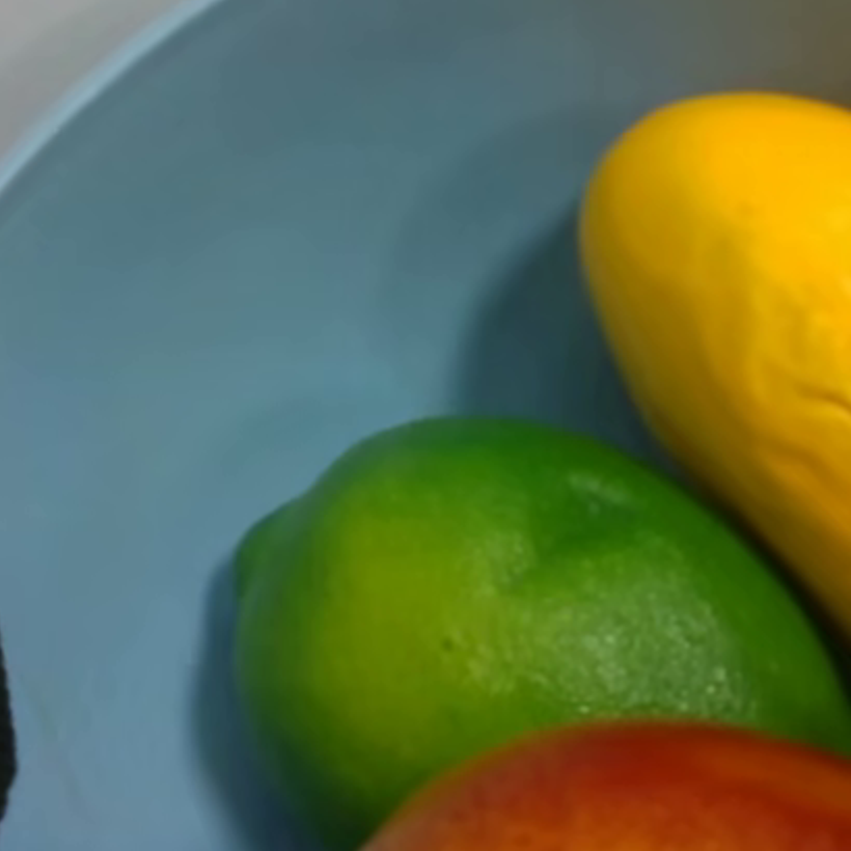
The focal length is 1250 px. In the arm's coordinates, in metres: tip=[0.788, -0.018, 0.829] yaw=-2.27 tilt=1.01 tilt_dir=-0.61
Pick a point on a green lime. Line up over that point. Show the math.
Green lime: pixel (522, 592)
Where the gripper would land: (526, 748)
Gap right in the picture ≈ 0.001 m
Gap up in the picture ≈ 0.018 m
Picture right, in the arm's axes = (cos(yaw), sin(yaw)) = (cos(-2.27), sin(-2.27)) = (-0.644, -0.765)
Picture up, in the arm's axes = (-sin(yaw), cos(yaw)) = (0.765, -0.644)
Move = gap right × picture right + gap up × picture up = 0.001 × (-0.644, -0.765) + 0.018 × (0.765, -0.644) = (0.013, -0.012) m
Target = tip + move = (0.788, -0.018) + (0.013, -0.012) = (0.801, -0.030) m
Length of the move = √(0.013² + (-0.012)²) = 0.018 m
Lined up to begin with (within 0.02 m)? 0.018 < 0.02, so yes
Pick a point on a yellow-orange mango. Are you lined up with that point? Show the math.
Yellow-orange mango: pixel (849, 387)
Where the gripper would land: (526, 748)
Gap right in the picture ≈ 0.042 m
Gap up in the picture ≈ 0.040 m
Picture right, in the arm's axes = (cos(yaw), sin(yaw)) = (cos(-2.27), sin(-2.27)) = (-0.644, -0.765)
Picture up, in the arm's axes = (-sin(yaw), cos(yaw)) = (0.765, -0.644)
Move = gap right × picture right + gap up × picture up = 0.042 × (-0.644, -0.765) + 0.040 × (0.765, -0.644) = (0.004, -0.058) m
Target = tip + move = (0.788, -0.018) + (0.004, -0.058) = (0.792, -0.076) m
Length of the move = √(0.004² + (-0.058)²) = 0.058 m
Lined up (within 0.02 m)? 0.058 ≥ 0.02, so no
